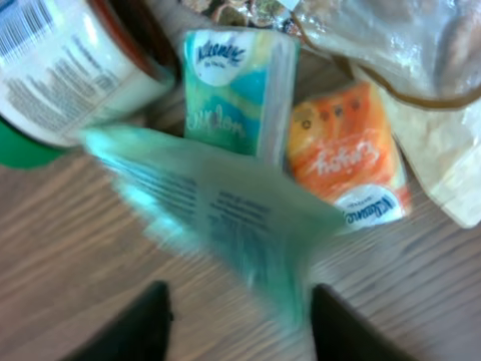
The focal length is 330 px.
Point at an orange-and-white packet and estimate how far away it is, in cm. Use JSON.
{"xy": [345, 161], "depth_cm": 16.6}
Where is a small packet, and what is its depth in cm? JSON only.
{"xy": [241, 60], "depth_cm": 14.0}
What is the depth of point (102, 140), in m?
0.137
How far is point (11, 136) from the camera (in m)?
0.134
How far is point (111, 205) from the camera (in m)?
0.210
